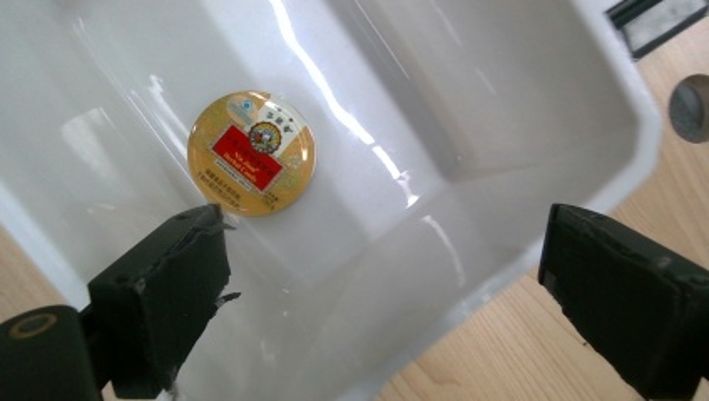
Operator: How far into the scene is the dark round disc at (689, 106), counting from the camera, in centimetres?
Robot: 25.6 cm
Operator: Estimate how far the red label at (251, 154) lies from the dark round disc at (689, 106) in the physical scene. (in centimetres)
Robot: 30.3 cm
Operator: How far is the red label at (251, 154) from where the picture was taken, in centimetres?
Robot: 20.6 cm
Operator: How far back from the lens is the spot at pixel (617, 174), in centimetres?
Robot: 12.4 cm
